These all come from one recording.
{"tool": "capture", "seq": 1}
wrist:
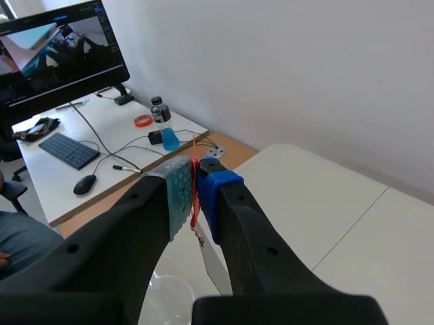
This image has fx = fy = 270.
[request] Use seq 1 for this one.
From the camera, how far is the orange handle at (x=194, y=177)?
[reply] About 128 millimeters.
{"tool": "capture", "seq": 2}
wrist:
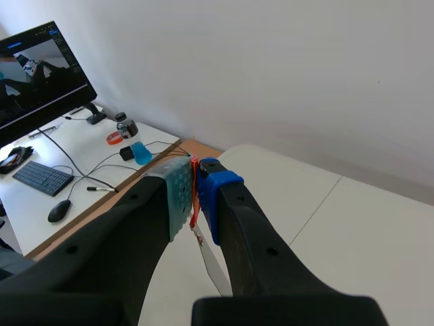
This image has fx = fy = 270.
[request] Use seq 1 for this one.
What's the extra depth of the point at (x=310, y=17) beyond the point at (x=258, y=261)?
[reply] The gap is 540 millimeters.
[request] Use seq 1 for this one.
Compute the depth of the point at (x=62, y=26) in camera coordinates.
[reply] 1106 millimeters or so.
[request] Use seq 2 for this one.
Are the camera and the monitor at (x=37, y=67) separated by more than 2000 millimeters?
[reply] Nope
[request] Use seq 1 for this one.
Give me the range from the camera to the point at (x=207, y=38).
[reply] Its depth is about 910 millimeters.
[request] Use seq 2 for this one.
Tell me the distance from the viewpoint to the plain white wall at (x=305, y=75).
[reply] About 596 millimeters.
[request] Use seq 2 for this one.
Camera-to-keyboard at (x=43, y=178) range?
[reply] Looks like 1171 millimeters.
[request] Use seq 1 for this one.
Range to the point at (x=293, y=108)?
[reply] About 778 millimeters.
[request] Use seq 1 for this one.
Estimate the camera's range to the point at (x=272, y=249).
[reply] I'd say 67 millimeters.
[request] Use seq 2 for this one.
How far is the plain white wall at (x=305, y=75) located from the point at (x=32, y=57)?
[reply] Roughly 1156 millimeters in a straight line.
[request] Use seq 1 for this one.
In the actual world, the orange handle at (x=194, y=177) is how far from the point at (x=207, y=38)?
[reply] ~893 millimeters
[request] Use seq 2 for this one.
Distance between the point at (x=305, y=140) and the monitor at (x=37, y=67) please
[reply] Best guess: 1168 millimeters.
